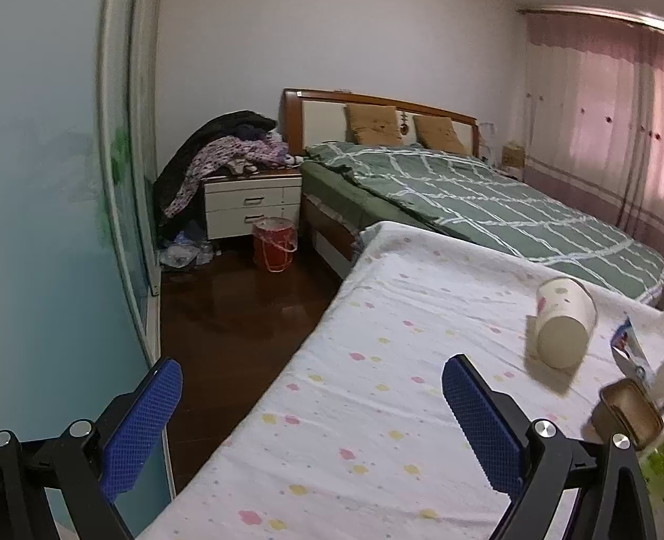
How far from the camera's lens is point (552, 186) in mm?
2656

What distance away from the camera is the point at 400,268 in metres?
0.38

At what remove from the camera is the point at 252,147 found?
1.75 meters

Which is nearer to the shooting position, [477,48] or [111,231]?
[111,231]

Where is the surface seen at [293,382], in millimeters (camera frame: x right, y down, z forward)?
(-26, 80, 217)

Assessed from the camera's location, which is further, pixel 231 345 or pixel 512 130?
pixel 512 130

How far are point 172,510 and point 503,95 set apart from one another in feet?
12.65

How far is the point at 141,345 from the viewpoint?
0.82 meters

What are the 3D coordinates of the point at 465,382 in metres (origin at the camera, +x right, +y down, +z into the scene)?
(0.045, 0.037, 0.096)

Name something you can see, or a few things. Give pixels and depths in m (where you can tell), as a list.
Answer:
- red waste bin (275, 244): 1.770 m
- small brown box (629, 412)
- white nightstand (251, 205): 1.840 m
- paper cup (563, 328): 0.229 m

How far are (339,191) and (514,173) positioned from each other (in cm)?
249.8

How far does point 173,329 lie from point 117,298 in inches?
29.08

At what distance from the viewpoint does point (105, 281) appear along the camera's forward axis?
573mm

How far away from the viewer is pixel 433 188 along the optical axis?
1633mm

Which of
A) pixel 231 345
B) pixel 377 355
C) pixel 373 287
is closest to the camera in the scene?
pixel 377 355

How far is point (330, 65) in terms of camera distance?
2040 mm

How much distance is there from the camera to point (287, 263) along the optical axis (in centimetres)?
185.6

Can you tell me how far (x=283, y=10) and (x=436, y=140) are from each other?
157.2cm
